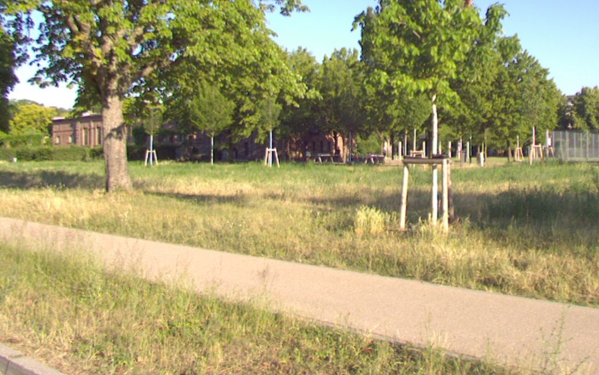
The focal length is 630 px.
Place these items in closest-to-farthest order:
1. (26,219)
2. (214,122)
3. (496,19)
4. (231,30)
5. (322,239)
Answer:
1. (496,19)
2. (322,239)
3. (231,30)
4. (26,219)
5. (214,122)

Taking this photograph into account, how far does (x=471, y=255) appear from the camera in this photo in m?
7.60

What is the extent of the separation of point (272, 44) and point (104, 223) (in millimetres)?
5511

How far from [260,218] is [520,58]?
587cm

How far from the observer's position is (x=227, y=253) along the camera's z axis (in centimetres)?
949

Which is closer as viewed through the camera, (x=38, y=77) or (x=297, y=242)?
(x=297, y=242)

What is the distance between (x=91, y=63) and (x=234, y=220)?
213 inches

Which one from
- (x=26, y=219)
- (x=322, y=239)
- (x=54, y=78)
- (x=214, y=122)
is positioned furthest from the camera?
(x=214, y=122)

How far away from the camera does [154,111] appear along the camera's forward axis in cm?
1701

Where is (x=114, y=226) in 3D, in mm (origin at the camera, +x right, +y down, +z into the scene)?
(-3425, 688, 12319)

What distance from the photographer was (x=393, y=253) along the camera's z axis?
324 inches

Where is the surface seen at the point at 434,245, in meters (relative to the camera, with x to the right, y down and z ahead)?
(1.75, 0.72, 8.08)

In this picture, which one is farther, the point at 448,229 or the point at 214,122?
the point at 214,122

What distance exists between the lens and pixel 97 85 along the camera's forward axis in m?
16.9

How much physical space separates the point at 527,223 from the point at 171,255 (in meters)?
5.77

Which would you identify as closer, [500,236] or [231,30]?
[500,236]

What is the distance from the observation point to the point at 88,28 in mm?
12357

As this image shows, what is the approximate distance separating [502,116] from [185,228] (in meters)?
37.7

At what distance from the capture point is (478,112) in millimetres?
36718

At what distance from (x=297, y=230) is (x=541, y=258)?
4.46m

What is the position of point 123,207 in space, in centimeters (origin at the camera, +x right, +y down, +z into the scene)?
(-390, 41, 1465)

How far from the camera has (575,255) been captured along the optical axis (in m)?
7.31

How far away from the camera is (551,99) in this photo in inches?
1717
